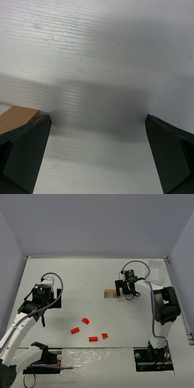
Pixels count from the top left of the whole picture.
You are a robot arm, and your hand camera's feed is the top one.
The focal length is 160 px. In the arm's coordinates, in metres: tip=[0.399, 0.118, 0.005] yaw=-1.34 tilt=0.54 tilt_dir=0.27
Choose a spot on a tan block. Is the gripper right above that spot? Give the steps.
Tan block: pixel (9, 119)
Going straight down, the gripper lands at: (96, 118)
Error right in the picture ≈ -0.071 m
Error up in the picture ≈ 0.008 m
Picture right, in the arm's axes = (cos(yaw), sin(yaw)) = (cos(-1.34), sin(-1.34)) = (0.229, -0.973)
Picture up, in the arm's axes = (-sin(yaw), cos(yaw)) = (0.973, 0.229)
Move = error right * picture right + error up * picture up = -0.071 * (0.229, -0.973) + 0.008 * (0.973, 0.229) = (-0.008, 0.071) m
New position = tip + move = (0.399, 0.118) + (-0.008, 0.071) = (0.391, 0.189) m
Length of the move = sqrt((-0.008)^2 + 0.071^2) = 0.071 m
Lined up (within 0.02 m)? 0.071 >= 0.02, so no
